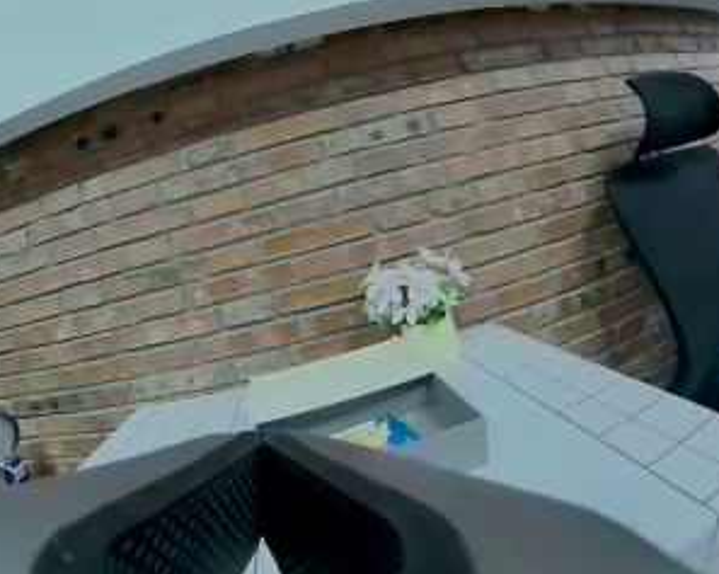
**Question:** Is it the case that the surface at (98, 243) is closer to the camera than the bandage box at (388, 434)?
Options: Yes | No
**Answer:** No

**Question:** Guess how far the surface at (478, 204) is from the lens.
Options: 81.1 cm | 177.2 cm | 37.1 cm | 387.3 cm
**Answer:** 81.1 cm

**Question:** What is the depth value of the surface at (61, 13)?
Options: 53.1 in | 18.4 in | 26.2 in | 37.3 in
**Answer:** 18.4 in

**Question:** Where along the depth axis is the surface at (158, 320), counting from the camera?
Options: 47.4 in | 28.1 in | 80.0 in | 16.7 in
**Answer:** 28.1 in

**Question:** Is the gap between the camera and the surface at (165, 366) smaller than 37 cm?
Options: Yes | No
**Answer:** No

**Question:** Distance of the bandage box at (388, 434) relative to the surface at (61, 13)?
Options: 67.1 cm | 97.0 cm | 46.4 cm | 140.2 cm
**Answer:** 97.0 cm

